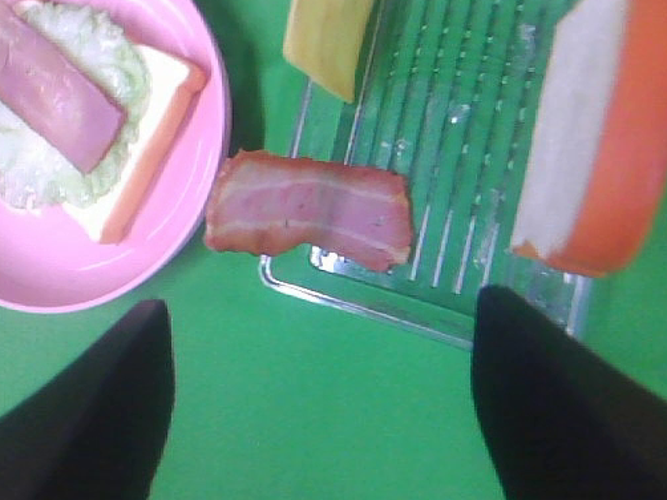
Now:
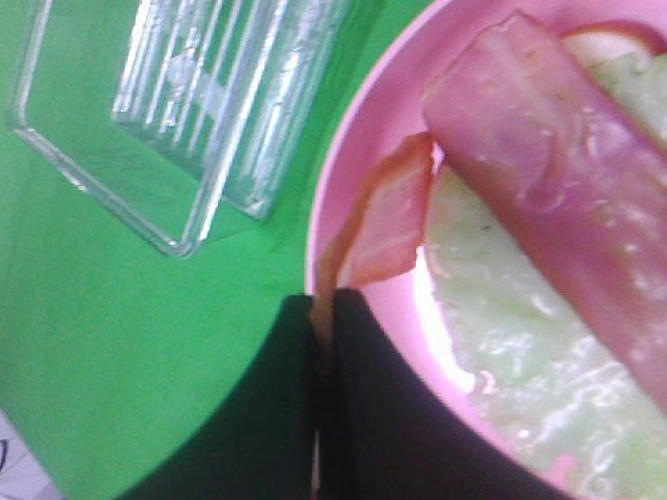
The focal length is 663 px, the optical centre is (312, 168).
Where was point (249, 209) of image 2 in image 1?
out of view
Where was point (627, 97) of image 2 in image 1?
[35, 22]
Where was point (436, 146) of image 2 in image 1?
out of view
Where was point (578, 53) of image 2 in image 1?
[18, 8]
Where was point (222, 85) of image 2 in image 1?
out of view
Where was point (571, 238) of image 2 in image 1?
[16, 86]
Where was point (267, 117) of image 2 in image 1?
out of view
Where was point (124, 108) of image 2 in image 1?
out of view
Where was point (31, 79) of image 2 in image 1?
out of view
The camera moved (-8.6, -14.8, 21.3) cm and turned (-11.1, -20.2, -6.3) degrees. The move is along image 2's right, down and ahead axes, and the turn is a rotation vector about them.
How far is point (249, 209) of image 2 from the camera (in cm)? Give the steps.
Same point in image 1: out of view, so can't triangulate
Depth ≈ 28.1 cm
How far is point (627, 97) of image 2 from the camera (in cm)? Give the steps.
Same point in image 1: (35, 22)
Lens distortion: small
Corrected for the turn = (35, 22) rotated by (11.1, 20.2, 6.3) degrees = (298, -122)
Parallax in x = 298 - 627 = -329 px
Pixels from centre = 298 - 312 = -14 px
Depth = (focal length · move right - pixels from centre · move ahead) / parallax = (663 · (-8.6) - (-14) · 21.3) / (-329) = (-5701.8 - (-298.2)) / (-329) = -5403.6 / (-329) = 16.4 cm
